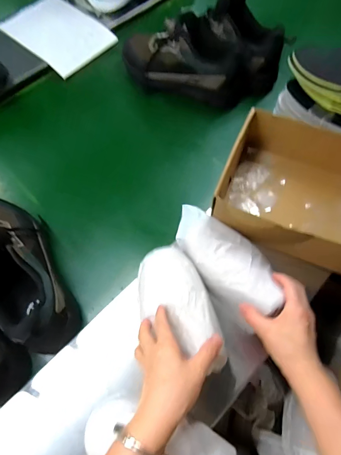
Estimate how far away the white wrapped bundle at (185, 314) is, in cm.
44.8
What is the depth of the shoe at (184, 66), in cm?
68.5
